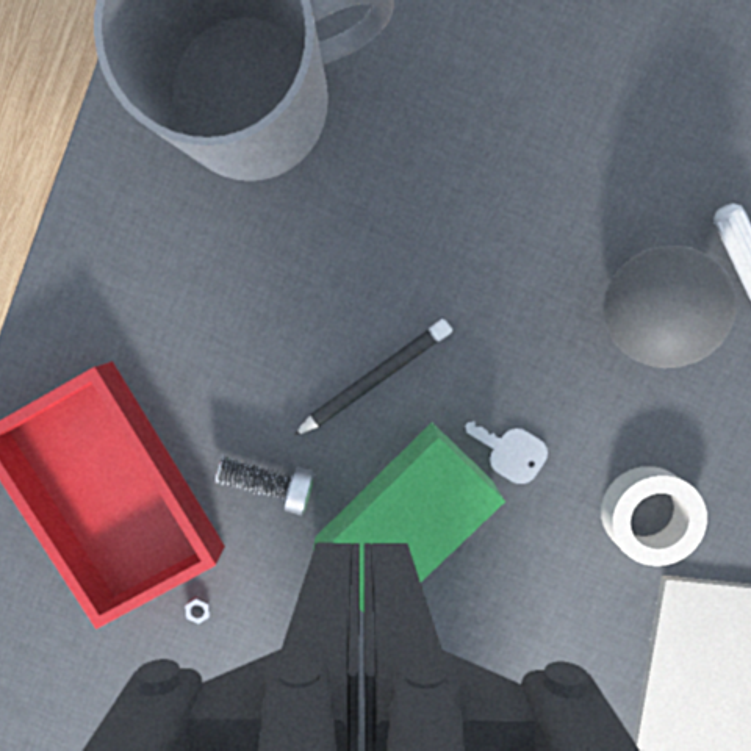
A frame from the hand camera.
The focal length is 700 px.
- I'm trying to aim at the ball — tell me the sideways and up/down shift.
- Right by 14.1 centimetres, up by 3.6 centimetres.
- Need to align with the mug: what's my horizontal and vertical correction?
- Left by 6.9 centimetres, up by 15.2 centimetres.
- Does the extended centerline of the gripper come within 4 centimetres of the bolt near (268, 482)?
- No.
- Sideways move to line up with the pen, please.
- Right by 0.8 centimetres.
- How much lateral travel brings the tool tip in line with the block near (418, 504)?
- Right by 2.9 centimetres.
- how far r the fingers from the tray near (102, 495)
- About 31.0 centimetres.
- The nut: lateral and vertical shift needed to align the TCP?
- Left by 9.6 centimetres, down by 14.3 centimetres.
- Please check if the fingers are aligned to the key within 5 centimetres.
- No.
